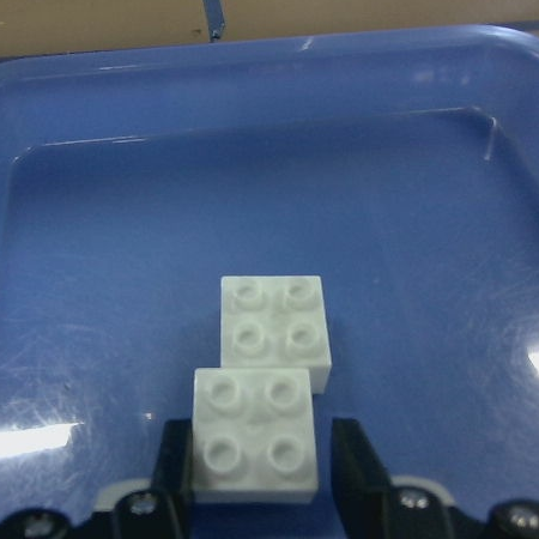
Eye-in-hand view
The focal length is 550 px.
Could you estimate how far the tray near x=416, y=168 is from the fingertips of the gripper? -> Roughly 13.9 cm.
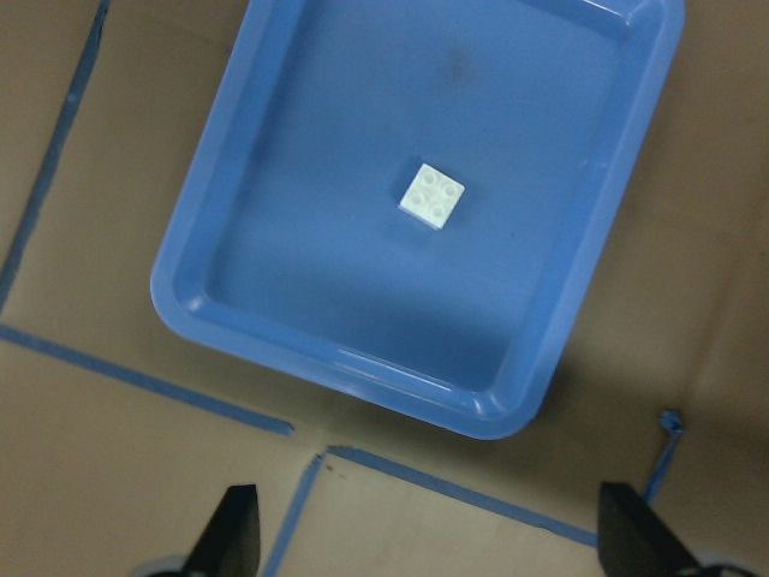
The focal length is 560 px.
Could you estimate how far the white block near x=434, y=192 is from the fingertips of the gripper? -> Roughly 25.6 cm.
